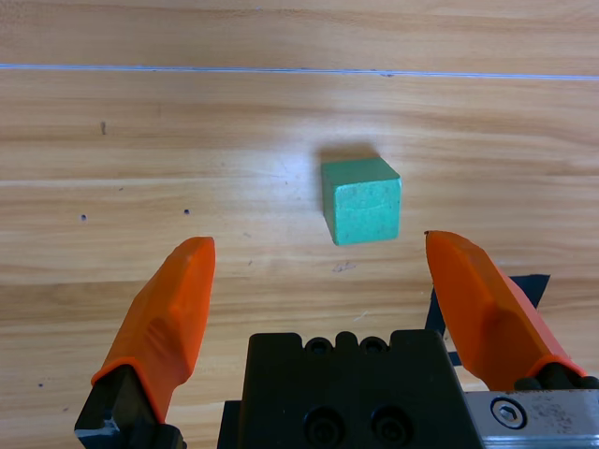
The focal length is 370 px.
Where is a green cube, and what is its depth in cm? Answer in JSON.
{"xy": [360, 189], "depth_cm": 20.9}
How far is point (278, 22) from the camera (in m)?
0.203
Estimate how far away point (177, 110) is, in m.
0.219
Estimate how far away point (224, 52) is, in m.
0.207
